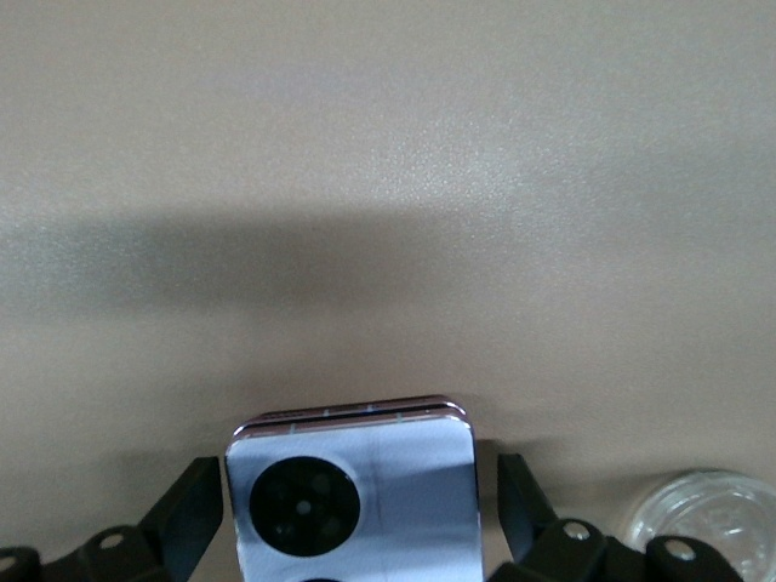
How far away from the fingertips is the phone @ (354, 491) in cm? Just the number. 2.8
